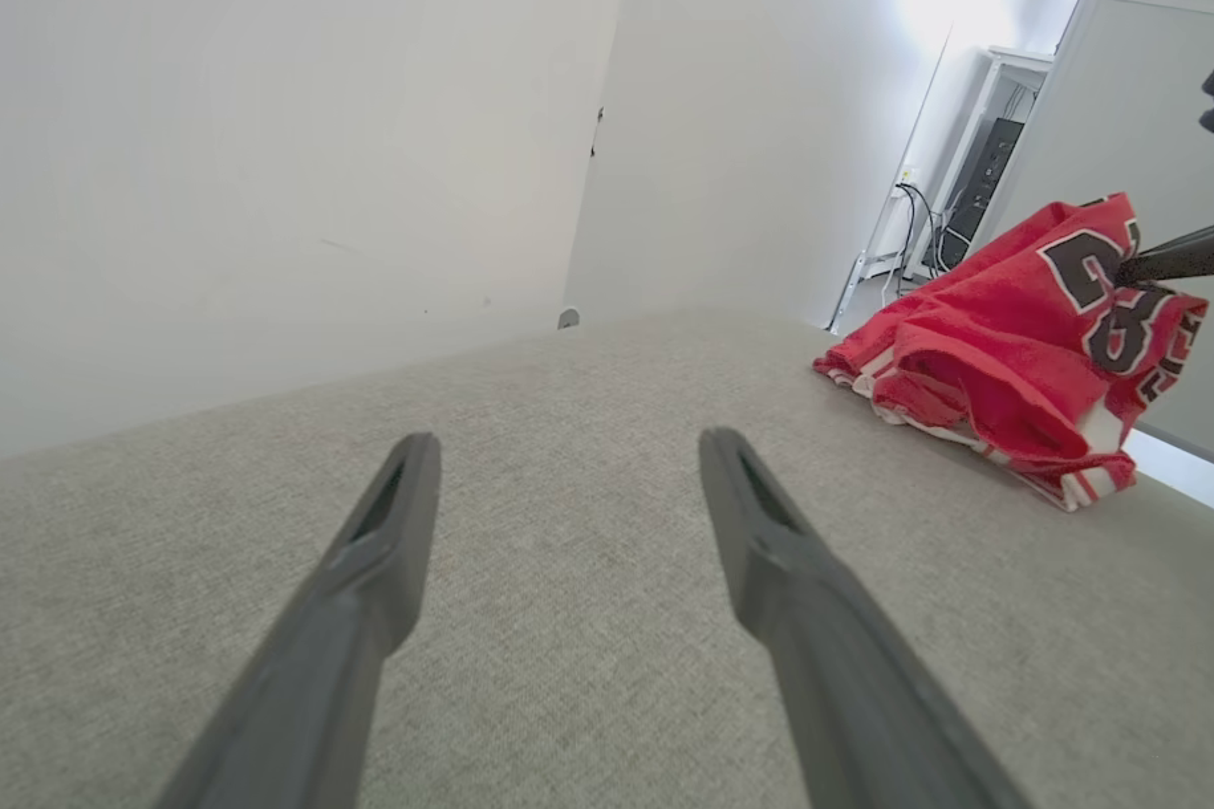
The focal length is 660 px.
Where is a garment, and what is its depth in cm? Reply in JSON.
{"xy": [1020, 358], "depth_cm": 36.0}
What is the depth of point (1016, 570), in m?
0.26
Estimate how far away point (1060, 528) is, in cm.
29.6
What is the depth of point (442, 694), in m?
0.17
